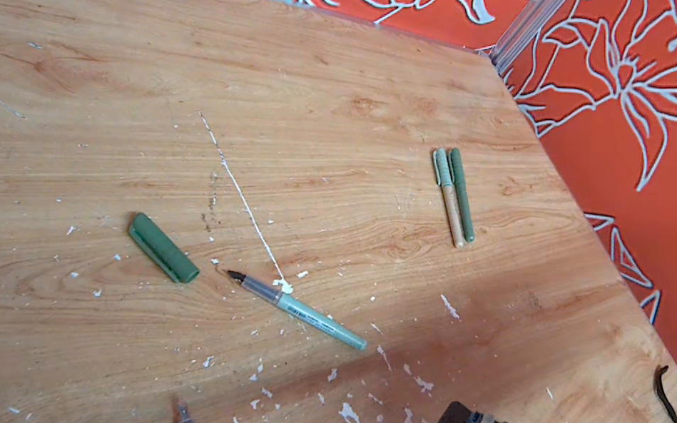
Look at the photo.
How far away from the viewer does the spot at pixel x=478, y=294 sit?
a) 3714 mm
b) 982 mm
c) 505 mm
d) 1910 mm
c) 505 mm
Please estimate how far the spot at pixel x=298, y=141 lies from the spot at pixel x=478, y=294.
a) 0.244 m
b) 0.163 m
a) 0.244 m
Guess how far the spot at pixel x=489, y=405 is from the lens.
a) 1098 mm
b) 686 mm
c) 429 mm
c) 429 mm
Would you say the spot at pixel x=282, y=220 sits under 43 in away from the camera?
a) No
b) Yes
b) Yes
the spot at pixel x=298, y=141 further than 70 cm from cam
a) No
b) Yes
a) No
